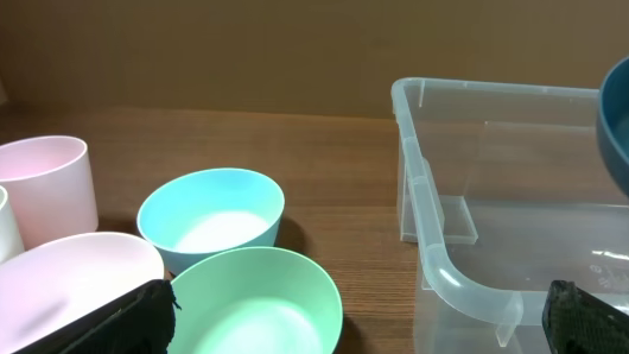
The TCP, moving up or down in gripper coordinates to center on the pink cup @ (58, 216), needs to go 0.105 meters down.
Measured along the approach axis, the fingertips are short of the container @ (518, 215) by 0.274 meters.
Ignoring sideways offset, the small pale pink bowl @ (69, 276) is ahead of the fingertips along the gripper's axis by 0.148 meters.
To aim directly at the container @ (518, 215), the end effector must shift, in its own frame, down.
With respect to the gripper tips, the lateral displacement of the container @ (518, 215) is 0.167 meters to the right.
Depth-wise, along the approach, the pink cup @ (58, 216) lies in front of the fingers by 0.189 meters.
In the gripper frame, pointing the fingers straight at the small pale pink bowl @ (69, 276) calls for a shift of 0.219 meters to the left and 0.131 meters down.
